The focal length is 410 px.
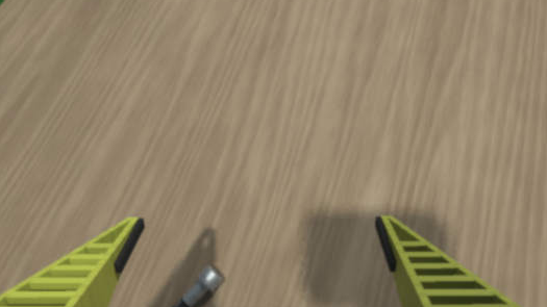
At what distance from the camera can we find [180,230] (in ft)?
0.781

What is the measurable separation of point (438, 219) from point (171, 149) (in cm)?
16.5

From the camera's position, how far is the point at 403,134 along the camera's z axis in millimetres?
251

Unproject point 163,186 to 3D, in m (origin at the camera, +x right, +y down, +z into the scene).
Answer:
(-0.067, 0.020, 0.251)

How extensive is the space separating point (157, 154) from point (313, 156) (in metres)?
0.098

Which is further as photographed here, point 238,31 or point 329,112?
point 238,31

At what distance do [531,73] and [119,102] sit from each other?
274mm

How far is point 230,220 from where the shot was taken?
0.238 metres

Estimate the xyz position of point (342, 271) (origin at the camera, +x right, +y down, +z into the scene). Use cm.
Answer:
(3.7, 6.3, 22.0)

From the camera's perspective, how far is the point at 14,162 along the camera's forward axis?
268 millimetres

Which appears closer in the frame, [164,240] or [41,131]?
[164,240]

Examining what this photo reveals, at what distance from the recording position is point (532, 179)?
23.1cm

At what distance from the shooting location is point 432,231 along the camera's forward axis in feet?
0.735

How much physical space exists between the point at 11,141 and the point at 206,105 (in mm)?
131

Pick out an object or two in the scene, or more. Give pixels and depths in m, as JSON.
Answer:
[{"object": "bolt", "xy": [190, 298], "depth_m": 0.212}]

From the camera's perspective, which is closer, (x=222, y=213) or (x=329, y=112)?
(x=222, y=213)

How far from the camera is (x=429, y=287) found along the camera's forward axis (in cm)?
10.8

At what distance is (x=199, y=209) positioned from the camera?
242 mm
